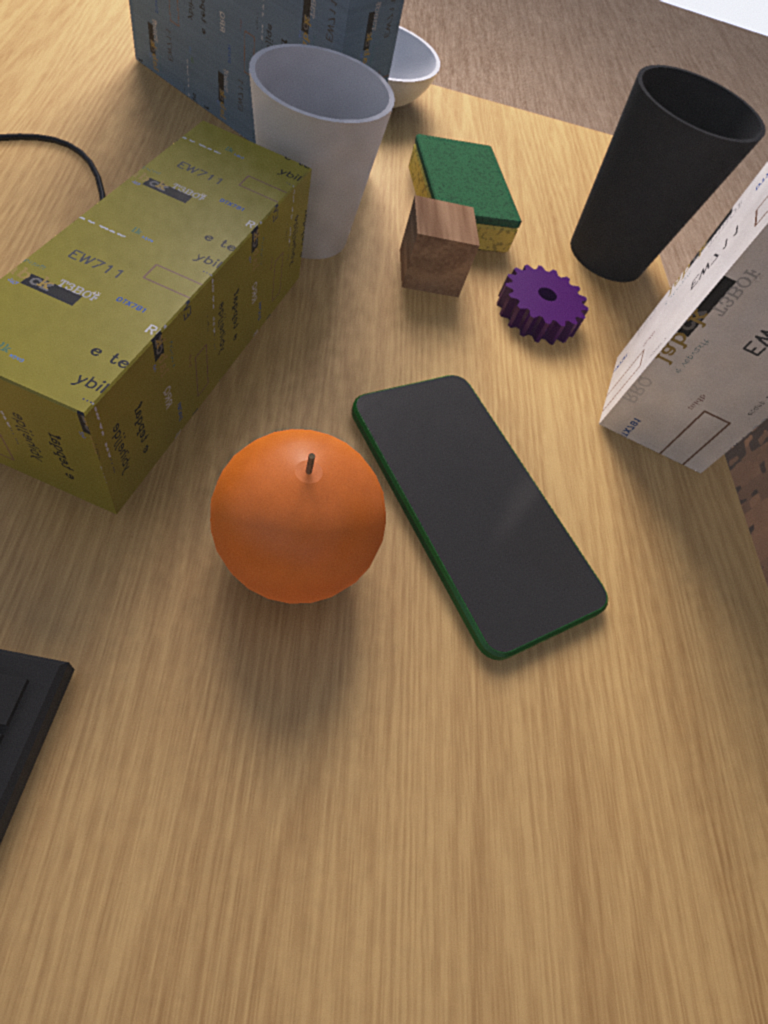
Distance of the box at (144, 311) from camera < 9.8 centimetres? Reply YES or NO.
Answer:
NO
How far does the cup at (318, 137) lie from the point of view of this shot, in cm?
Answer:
Looks like 31.0 centimetres.
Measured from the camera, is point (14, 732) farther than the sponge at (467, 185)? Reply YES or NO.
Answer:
NO
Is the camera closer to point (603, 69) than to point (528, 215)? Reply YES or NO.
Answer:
NO
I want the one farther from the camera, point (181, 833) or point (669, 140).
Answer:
Point (669, 140) is the more distant one.
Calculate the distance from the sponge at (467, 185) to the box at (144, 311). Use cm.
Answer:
Straight line: 29.0 centimetres.
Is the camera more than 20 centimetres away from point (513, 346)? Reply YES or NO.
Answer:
YES
